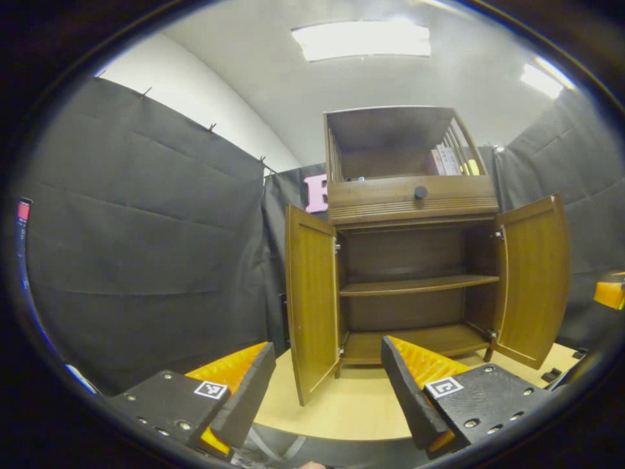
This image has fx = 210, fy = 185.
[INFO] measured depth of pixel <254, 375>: 3.1 in
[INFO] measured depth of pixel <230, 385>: 2.6 in
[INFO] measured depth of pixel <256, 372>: 3.3 in
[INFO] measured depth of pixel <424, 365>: 3.0 in
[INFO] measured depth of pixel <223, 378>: 2.8 in
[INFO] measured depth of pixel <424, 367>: 2.9 in
